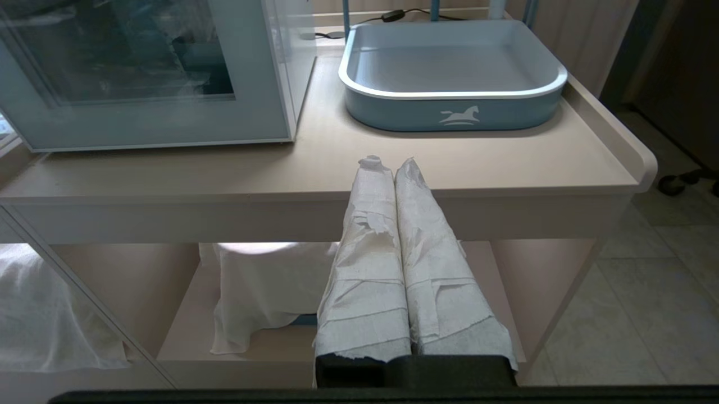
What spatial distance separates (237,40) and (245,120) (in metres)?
0.10

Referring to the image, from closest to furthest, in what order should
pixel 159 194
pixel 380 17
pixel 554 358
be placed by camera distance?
pixel 159 194
pixel 380 17
pixel 554 358

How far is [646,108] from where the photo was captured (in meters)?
2.16

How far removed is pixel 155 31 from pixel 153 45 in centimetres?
1.8

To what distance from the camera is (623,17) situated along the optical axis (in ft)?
3.10

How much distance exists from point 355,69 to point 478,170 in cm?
33.3

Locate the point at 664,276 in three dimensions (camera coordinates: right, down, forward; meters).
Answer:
(1.207, 0.285, 1.437)

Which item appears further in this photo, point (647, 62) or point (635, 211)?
point (647, 62)

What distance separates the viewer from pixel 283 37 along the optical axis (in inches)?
18.24

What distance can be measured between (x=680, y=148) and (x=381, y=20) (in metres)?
2.01

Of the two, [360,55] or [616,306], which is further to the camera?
[616,306]

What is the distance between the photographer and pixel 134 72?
17.70 inches

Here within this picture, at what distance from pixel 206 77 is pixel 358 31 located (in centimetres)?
40.4

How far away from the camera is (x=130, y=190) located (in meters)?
0.47

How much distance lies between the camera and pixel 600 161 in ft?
1.54

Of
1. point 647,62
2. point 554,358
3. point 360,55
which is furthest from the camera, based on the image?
point 647,62

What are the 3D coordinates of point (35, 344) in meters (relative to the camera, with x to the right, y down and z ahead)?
(-0.750, 0.322, 0.832)

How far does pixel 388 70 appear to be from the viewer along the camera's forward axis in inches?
27.75

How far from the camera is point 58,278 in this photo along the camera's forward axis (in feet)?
2.55

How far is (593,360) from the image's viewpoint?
123.9cm

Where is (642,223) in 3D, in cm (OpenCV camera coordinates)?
(126.4, 8.2, 161.8)

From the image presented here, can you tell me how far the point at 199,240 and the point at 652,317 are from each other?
1578 mm

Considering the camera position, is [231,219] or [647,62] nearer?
[231,219]
